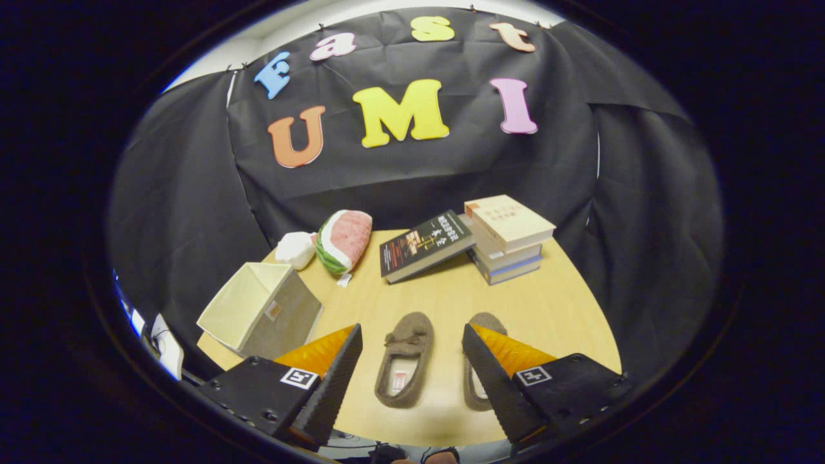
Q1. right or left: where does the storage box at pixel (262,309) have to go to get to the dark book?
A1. Right

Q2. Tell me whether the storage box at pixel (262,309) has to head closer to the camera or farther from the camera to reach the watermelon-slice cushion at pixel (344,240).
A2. Farther

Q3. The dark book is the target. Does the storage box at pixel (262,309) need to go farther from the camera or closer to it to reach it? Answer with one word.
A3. Farther

